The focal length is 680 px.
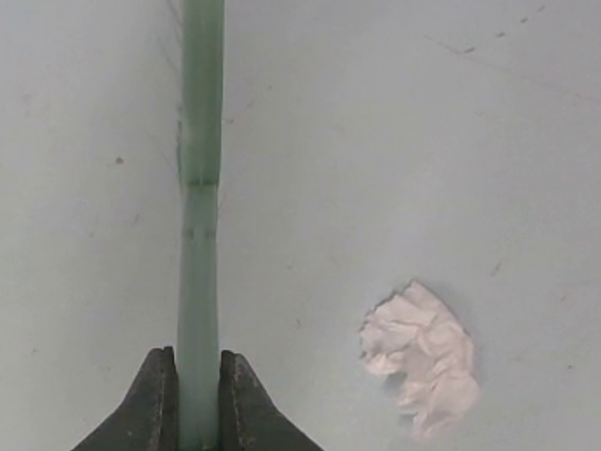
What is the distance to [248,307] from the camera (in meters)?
0.40

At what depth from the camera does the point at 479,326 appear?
0.40 m

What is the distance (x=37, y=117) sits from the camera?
404 mm

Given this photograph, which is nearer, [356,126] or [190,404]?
[190,404]

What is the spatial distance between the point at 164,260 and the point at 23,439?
0.461ft

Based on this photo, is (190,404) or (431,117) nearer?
(190,404)

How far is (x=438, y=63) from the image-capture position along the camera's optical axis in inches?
16.27

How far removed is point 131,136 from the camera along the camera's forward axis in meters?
0.40

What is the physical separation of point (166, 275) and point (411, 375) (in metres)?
0.15

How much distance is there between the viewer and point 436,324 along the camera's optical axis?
0.40 metres

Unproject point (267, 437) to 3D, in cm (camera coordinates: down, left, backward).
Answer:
(2.9, 0.5, -9.1)

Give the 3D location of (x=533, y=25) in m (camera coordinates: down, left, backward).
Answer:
(-0.114, -0.131, -0.417)

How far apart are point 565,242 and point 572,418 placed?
0.10 m

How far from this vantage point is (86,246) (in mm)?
397

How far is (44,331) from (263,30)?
8.83 inches

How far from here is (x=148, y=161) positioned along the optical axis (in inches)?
15.86

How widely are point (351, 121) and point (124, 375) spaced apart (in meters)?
0.20

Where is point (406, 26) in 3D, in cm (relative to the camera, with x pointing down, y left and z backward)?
(-11.5, -5.9, -41.5)

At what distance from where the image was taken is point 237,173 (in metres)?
0.40

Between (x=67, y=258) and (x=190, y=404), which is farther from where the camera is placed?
(x=67, y=258)

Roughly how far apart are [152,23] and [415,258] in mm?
211
